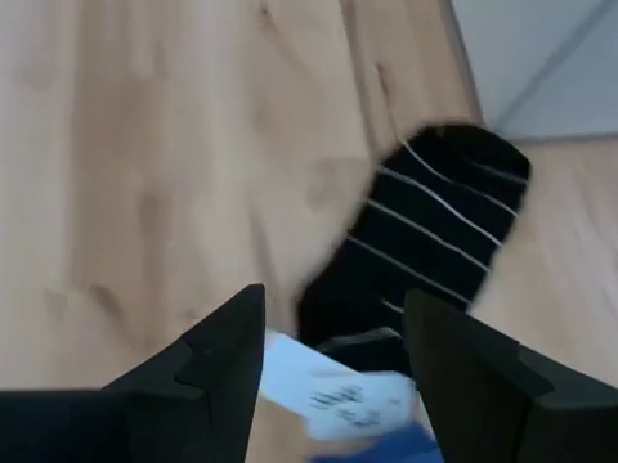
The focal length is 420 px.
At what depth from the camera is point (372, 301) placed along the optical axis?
0.211 metres

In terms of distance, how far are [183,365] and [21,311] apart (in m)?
0.188

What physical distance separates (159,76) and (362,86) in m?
0.126

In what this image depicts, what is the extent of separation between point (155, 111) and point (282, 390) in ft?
0.570

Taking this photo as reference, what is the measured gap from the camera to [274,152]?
0.243 meters

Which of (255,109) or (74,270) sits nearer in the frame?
(74,270)

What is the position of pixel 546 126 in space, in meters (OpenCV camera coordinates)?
(0.137, -0.060, 0.242)

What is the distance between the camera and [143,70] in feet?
0.830

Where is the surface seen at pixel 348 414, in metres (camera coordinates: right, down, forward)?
(0.018, 0.086, 0.194)

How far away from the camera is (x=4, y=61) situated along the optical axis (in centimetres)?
24.7

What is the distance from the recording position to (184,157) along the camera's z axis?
23.7cm

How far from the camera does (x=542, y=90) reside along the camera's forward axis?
208mm

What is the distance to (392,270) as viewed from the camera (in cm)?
21.7

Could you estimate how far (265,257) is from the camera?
22.3 centimetres

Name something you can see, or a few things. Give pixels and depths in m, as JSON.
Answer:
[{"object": "white tag", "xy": [334, 385], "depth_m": 0.190}]

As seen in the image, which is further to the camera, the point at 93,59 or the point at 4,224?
the point at 93,59

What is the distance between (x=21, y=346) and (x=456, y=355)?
0.685ft
